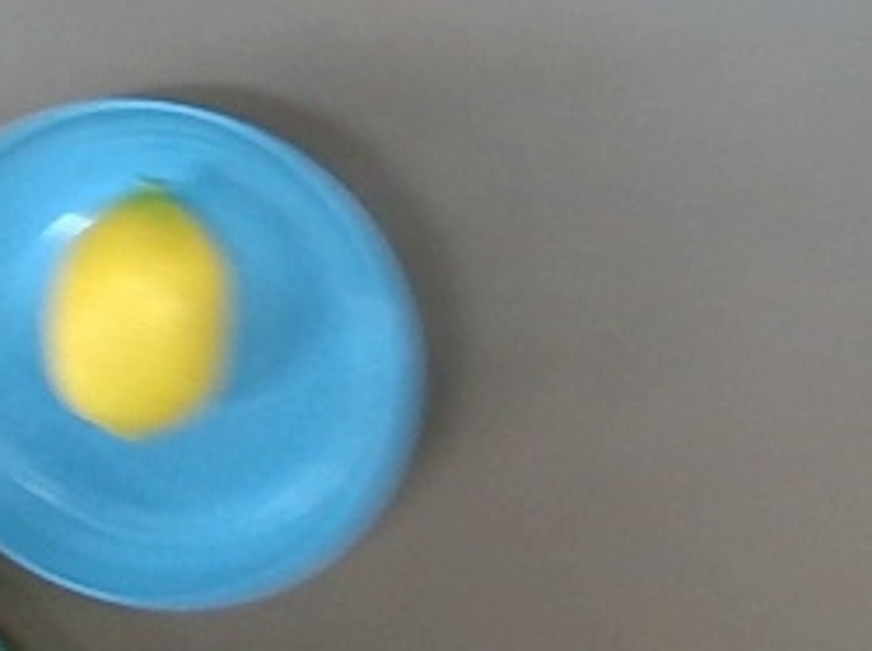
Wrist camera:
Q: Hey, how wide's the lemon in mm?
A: It's about 76 mm across.
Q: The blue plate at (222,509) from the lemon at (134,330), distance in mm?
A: About 102 mm apart.
